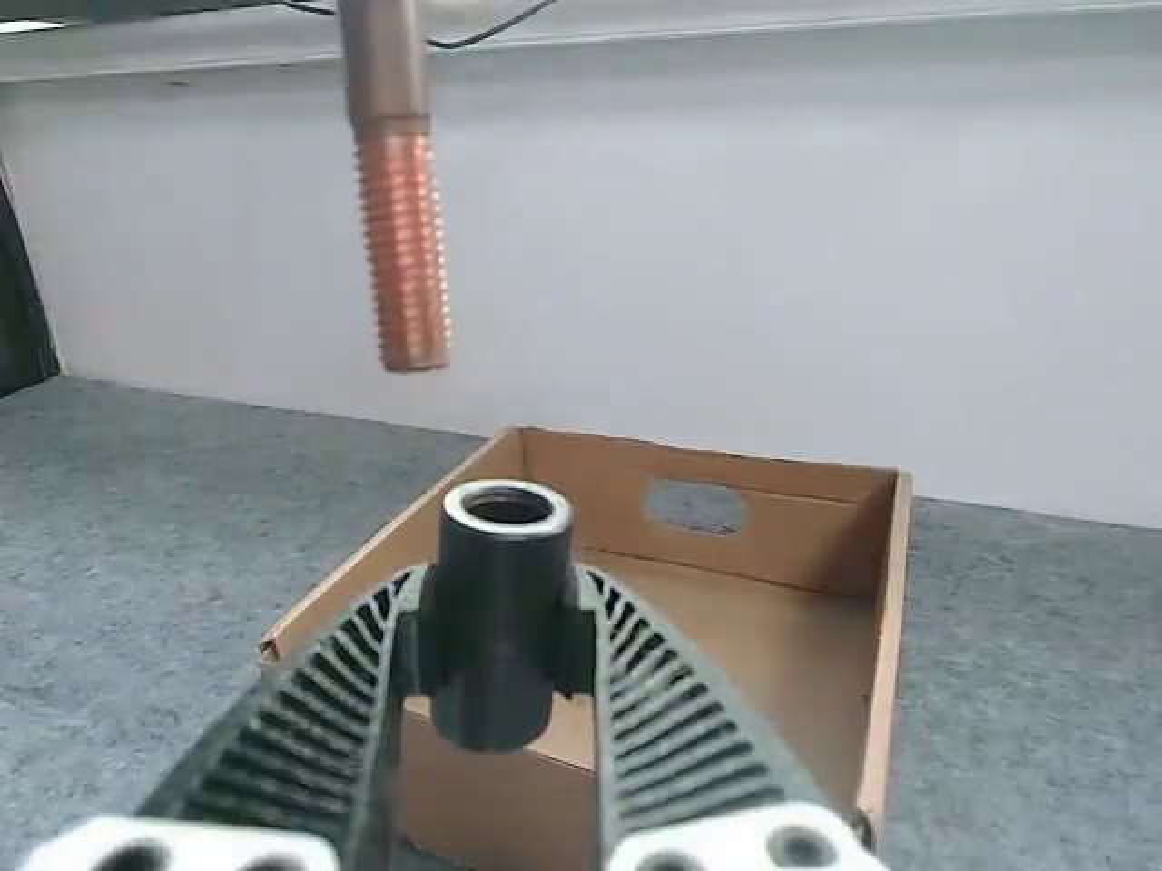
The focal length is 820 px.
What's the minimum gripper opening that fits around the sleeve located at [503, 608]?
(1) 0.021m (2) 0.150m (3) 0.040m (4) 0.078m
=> 1
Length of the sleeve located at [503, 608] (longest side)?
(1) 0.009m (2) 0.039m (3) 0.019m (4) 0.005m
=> 2
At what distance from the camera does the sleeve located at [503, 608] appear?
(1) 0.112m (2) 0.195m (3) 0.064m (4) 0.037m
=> 1
